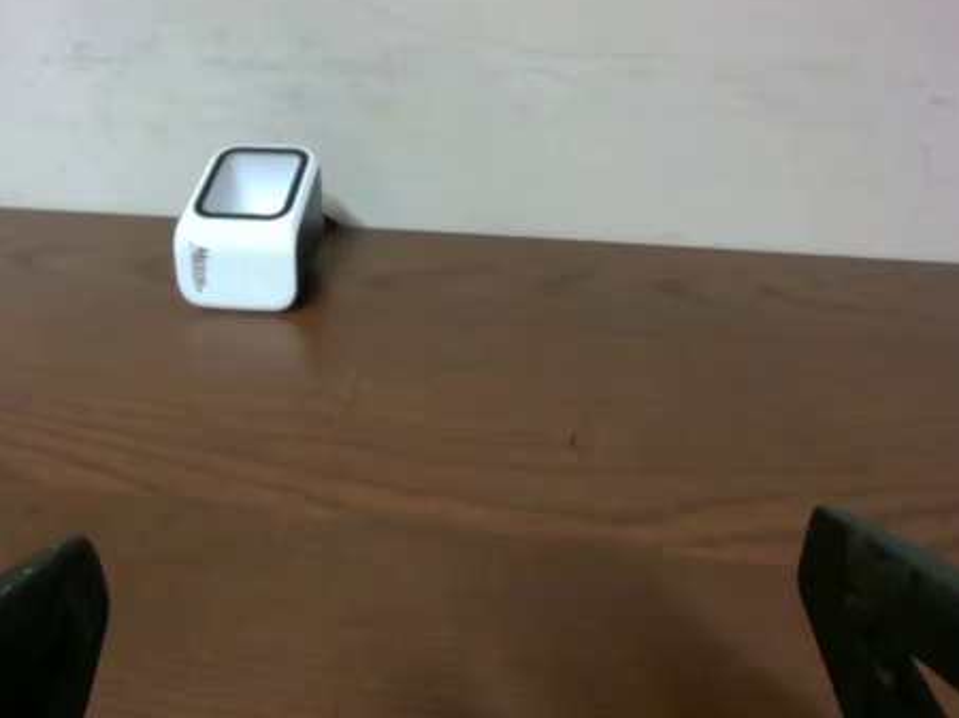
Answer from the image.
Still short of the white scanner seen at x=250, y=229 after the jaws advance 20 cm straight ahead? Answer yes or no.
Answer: yes
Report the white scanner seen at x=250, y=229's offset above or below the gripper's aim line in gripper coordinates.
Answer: You'd move 6.0 cm down.
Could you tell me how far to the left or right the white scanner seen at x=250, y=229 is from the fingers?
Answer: About 12.8 cm left, I think.
